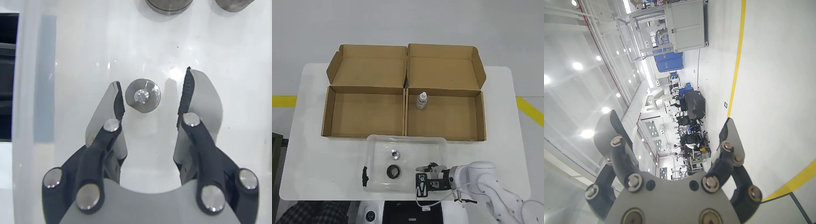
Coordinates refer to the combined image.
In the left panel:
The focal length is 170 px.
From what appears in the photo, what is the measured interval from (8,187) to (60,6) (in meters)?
0.480

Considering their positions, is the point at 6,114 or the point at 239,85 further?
the point at 6,114

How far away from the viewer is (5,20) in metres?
0.405

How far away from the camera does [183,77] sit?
0.514ft

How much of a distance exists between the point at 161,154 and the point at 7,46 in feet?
1.836

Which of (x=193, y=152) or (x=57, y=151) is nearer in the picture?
(x=193, y=152)

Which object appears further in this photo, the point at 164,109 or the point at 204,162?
the point at 164,109

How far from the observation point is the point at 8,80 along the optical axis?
47.8 centimetres

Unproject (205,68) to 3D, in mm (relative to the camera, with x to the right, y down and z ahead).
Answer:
(67, -42, 153)

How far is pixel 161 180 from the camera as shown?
0.590 ft

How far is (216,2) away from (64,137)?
0.659 ft

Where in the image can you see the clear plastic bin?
(26, 53)

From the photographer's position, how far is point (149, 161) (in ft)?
0.580

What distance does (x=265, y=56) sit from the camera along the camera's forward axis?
14.5cm

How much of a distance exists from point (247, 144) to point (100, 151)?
15.5cm

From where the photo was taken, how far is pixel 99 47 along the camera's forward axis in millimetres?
158

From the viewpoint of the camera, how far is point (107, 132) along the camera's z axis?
0.090 m

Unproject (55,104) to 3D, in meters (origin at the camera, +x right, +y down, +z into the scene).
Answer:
(-0.079, -0.008, 0.171)
